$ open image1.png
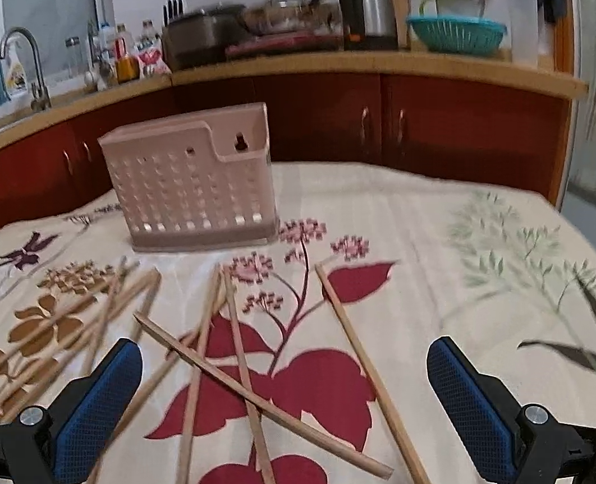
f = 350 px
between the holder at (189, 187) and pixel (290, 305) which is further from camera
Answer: the holder at (189, 187)
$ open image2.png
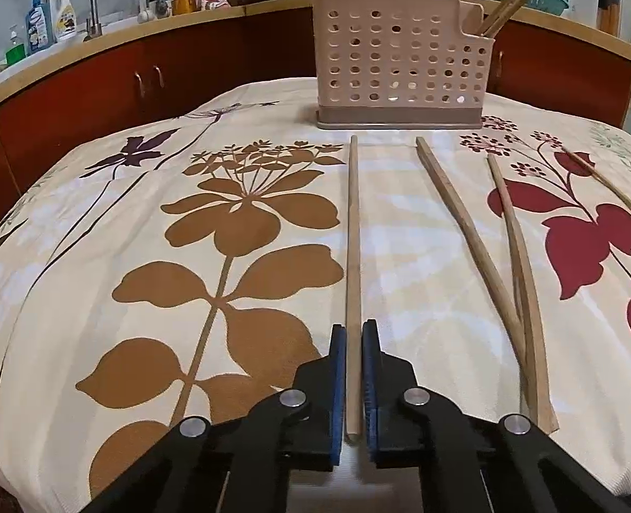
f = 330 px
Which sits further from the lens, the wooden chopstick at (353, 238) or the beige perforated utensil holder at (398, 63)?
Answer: the beige perforated utensil holder
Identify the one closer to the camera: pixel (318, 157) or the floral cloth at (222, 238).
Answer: the floral cloth at (222, 238)
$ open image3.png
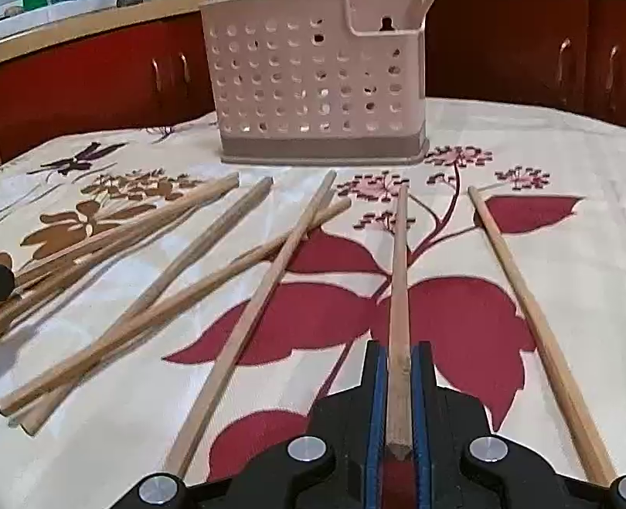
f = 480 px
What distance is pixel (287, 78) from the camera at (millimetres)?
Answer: 361 mm
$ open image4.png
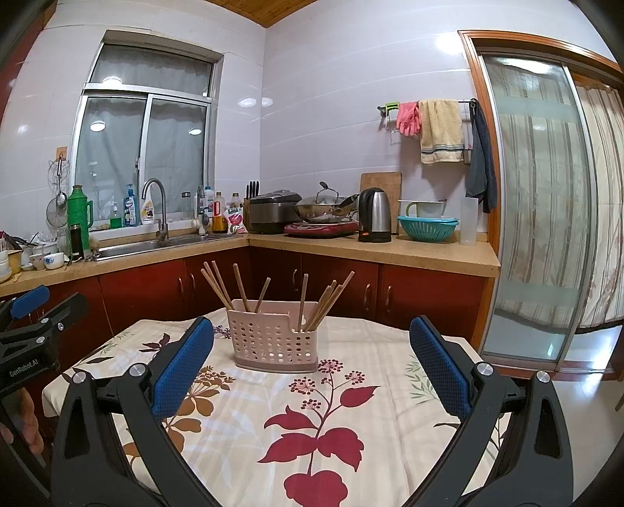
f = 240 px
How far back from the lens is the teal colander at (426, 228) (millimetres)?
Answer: 955 mm
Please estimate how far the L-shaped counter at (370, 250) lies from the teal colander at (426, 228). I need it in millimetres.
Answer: 327 mm
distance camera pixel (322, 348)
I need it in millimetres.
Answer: 565 mm
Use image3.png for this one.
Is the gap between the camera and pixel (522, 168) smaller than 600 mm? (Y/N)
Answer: Y
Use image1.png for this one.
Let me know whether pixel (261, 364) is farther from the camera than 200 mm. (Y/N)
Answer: Y
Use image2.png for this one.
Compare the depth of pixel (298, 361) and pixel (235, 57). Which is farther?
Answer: pixel (235, 57)
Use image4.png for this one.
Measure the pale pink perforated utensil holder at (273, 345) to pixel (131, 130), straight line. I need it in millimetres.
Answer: 1742 mm
